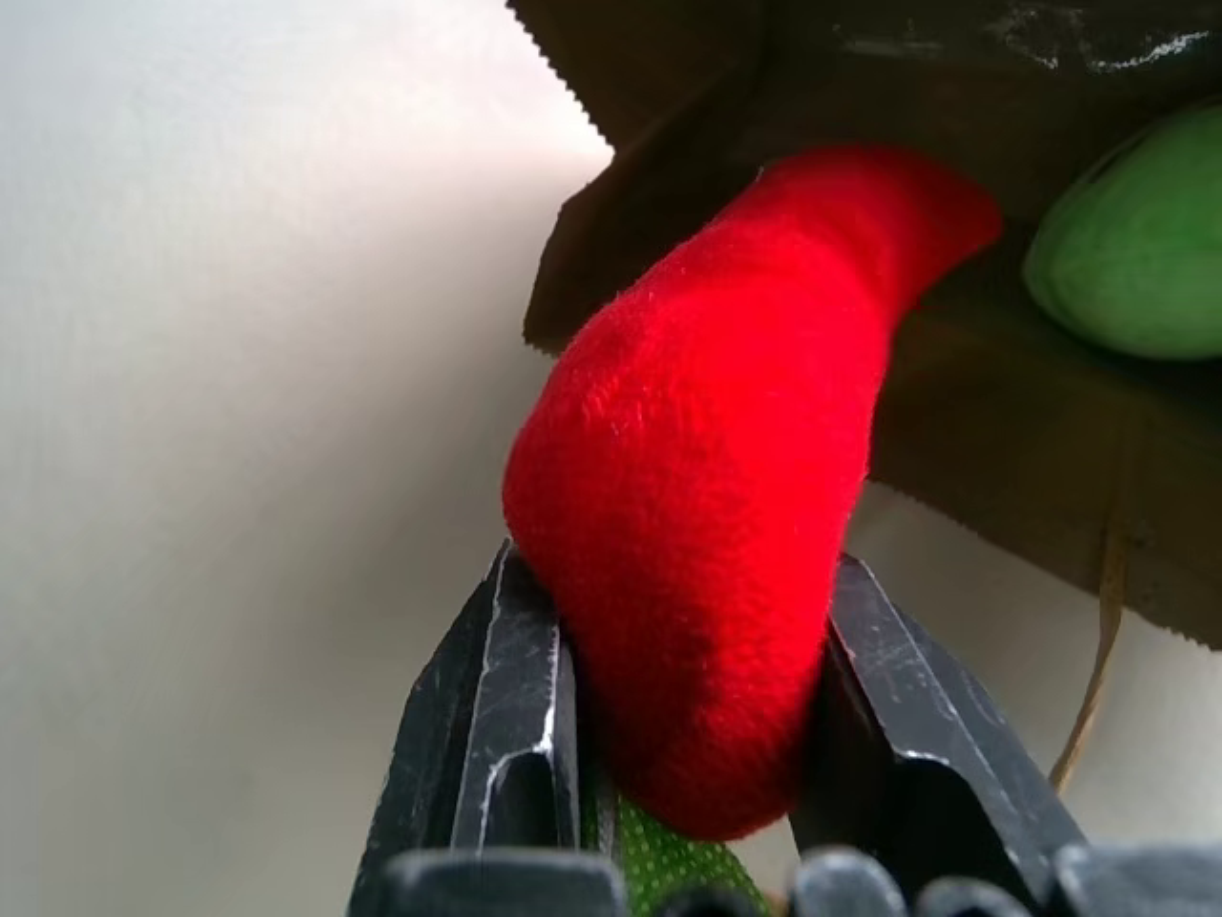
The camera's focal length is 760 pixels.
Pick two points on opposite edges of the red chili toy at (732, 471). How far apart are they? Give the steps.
Real size ≈ 3.0 cm
Endpoints: (537, 401), (851, 514)
Size in the image = √((851 − 537)² + (514 − 401)²) = 334 px
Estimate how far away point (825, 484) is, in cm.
6.4
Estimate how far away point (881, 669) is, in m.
0.062
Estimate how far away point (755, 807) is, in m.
0.062
